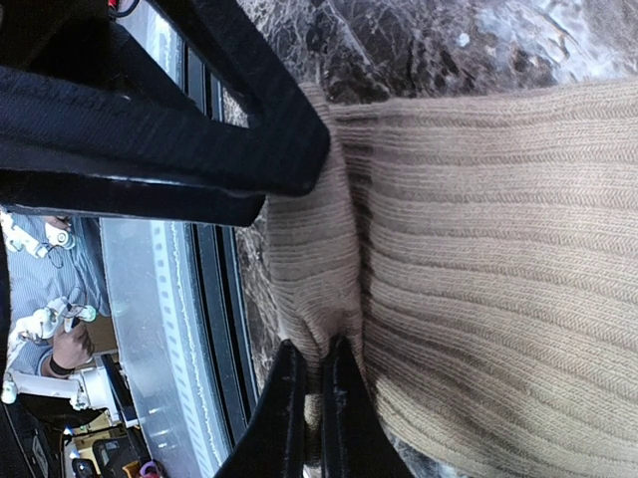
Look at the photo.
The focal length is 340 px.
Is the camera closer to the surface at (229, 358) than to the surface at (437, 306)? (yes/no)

No

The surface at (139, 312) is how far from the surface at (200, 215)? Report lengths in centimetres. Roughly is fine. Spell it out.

Twenty-seven centimetres

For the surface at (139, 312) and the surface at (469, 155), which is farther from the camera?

The surface at (139, 312)

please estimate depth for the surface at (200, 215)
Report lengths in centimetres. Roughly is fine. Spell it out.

Nine centimetres

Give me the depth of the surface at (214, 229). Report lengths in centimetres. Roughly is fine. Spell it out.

Sixteen centimetres

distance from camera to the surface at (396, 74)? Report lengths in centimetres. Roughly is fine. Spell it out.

Seven centimetres

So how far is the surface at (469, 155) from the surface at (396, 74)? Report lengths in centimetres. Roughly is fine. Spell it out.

Three centimetres

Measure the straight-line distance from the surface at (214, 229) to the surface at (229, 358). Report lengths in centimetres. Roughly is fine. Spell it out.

Six centimetres

